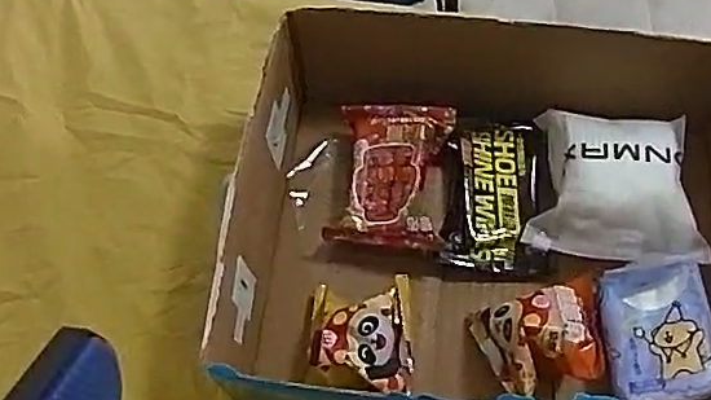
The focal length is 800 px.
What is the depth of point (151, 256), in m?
0.508
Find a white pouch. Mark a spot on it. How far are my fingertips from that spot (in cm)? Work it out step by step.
Where the fingertips would meet: at (437, 293), depth ≈ 13.1 cm
White pouch: at (614, 184), depth ≈ 49.9 cm
Ahead = object depth − fingertip depth = 49.9 − 13.1 = 36.8 cm
Right of the fingertips ≈ 11.2 cm
Down from the fingertips ≈ 2.8 cm
Distance = √(ahead² + right² + down²) = √(36.8² + 11.2² + 2.8²) = 38.6 cm
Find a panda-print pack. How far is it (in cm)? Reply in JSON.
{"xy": [363, 339], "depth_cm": 44.3}
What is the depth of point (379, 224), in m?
0.508
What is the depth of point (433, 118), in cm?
54.6
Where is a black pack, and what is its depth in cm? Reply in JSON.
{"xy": [490, 196], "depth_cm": 53.4}
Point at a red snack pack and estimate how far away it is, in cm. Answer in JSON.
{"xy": [391, 176], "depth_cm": 52.5}
